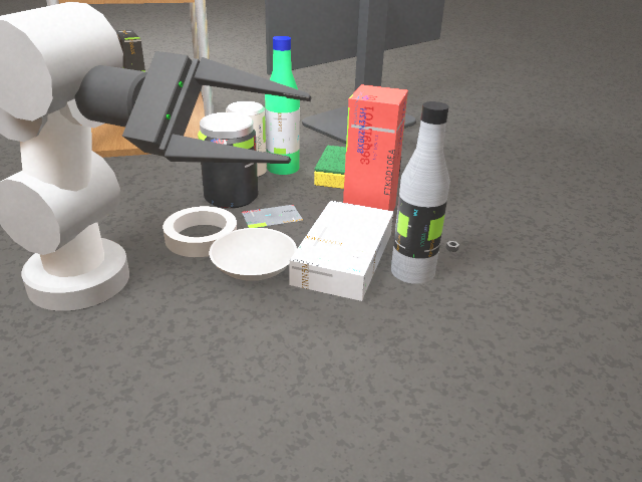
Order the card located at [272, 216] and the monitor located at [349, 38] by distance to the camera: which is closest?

The card is the nearer one.

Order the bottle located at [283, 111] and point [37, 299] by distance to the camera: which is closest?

Point [37, 299] is the nearer one.

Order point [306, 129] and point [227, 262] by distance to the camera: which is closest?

Point [227, 262] is the nearer one.

